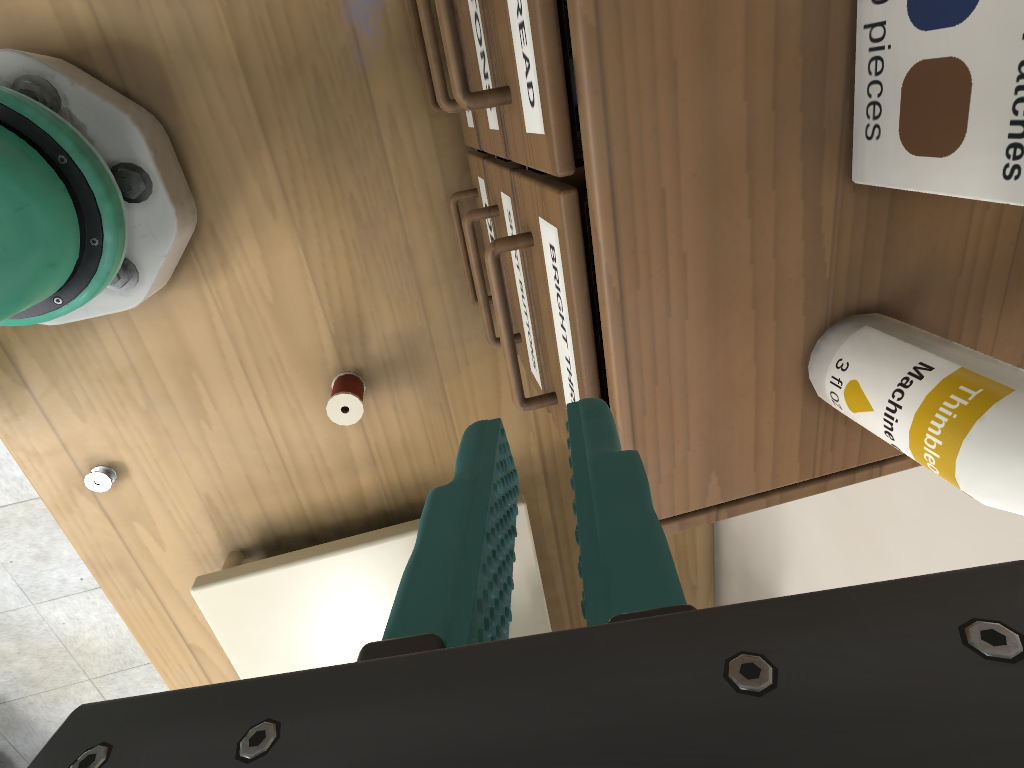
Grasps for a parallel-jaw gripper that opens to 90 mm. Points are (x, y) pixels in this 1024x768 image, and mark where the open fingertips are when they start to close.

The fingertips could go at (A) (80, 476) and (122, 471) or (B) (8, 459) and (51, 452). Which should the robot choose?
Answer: A

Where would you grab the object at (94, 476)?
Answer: [[79, 463], [125, 487]]

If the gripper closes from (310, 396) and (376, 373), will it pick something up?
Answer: Yes

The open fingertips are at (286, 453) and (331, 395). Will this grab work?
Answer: No

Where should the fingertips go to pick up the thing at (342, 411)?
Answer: [[317, 389], [377, 397]]

